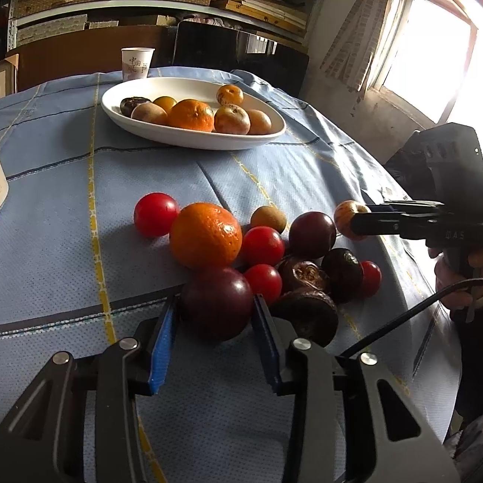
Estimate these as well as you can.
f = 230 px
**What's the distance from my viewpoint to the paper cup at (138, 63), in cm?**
34.0

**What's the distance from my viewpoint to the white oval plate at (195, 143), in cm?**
20.7

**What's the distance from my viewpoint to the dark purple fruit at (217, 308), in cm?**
10.4

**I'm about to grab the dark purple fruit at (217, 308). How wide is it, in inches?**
1.4

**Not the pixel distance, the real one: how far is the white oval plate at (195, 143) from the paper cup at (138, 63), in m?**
0.334

